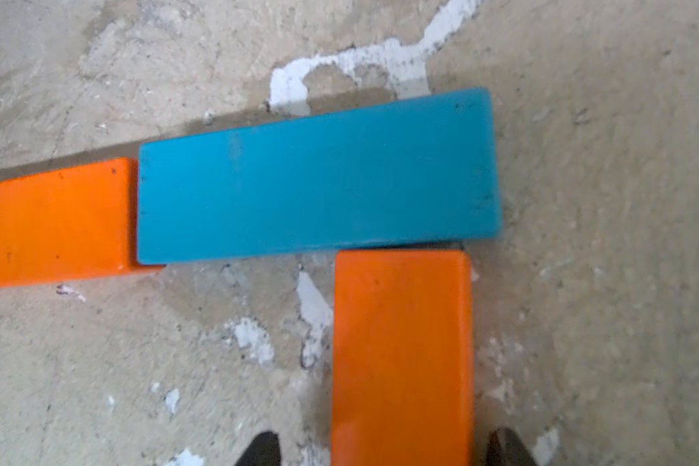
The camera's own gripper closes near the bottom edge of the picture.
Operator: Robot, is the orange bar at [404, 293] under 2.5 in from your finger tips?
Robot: yes
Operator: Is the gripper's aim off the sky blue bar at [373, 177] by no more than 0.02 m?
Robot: no
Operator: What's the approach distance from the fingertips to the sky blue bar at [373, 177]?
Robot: 3 cm
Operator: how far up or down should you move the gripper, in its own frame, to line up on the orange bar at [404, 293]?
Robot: 3 cm up
